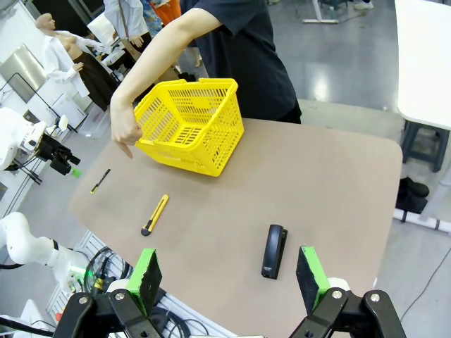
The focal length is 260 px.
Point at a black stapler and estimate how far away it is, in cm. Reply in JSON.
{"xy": [273, 251], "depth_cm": 52.4}
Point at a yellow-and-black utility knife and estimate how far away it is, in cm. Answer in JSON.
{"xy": [154, 214], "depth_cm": 76.4}
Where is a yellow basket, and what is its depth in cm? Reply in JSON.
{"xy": [190, 127], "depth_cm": 93.3}
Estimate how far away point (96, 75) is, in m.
2.052
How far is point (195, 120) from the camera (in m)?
0.915
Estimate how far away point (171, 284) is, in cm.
62.2
